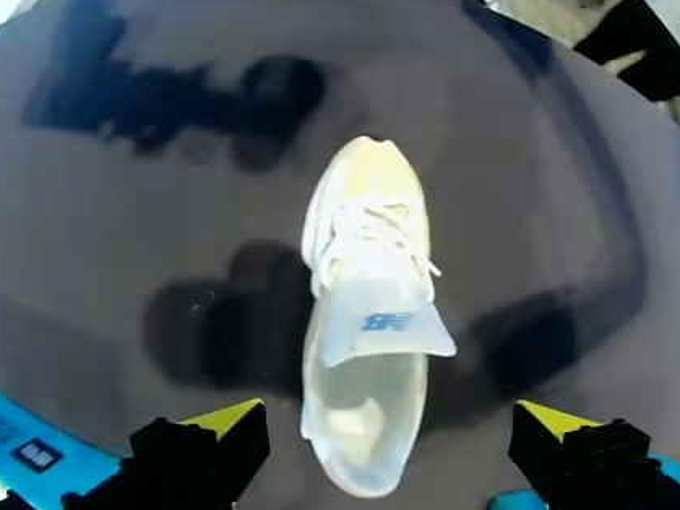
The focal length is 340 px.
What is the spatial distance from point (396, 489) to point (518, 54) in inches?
22.01

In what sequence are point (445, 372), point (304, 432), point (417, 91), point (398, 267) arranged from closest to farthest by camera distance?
1. point (398, 267)
2. point (304, 432)
3. point (445, 372)
4. point (417, 91)

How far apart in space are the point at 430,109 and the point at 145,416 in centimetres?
44.3

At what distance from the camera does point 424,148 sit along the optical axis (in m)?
0.33

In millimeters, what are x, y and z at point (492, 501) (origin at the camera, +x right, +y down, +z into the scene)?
(172, 295, 303)

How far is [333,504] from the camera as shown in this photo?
0.29m

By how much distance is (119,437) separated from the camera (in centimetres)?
28.2

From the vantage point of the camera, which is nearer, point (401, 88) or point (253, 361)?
point (253, 361)

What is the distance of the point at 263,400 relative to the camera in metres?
0.30

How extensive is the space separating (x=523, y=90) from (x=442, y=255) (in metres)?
0.25

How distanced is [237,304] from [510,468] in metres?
0.35

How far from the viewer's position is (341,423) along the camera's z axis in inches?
9.02

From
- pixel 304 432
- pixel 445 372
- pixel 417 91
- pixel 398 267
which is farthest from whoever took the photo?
pixel 417 91

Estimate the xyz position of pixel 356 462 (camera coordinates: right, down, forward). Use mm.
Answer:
(7, 146, 212)

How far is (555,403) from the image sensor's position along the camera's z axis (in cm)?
32.1

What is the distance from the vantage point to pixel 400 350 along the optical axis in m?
0.15

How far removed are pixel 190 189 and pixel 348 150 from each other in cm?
16.0

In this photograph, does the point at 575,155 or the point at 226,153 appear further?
the point at 575,155

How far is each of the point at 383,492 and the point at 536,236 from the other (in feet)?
1.00

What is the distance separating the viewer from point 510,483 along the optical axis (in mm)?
308

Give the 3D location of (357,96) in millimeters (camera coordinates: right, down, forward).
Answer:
(14, -166, 333)

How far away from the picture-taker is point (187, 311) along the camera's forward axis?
0.992 ft

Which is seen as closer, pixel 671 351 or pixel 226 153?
pixel 226 153
